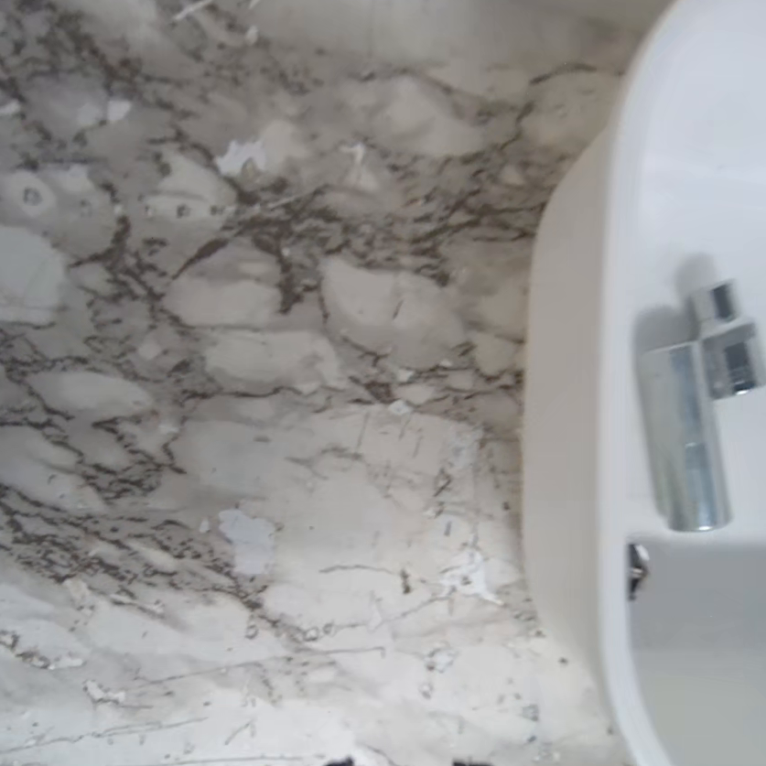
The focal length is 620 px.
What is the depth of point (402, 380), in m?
0.165
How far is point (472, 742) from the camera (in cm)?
17.3
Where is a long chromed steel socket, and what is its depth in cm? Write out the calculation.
Position in the image: (669, 372)
Endpoints: (667, 348), (697, 531)
Span in pixels = √((697 - 667)² + (531 - 348)²) = 185 px
Actual span ≈ 4.9 cm
Depth = focal length · actual span / span in pixels = 620 · 4.9 / 185 = 16.4 cm
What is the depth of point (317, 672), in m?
0.163
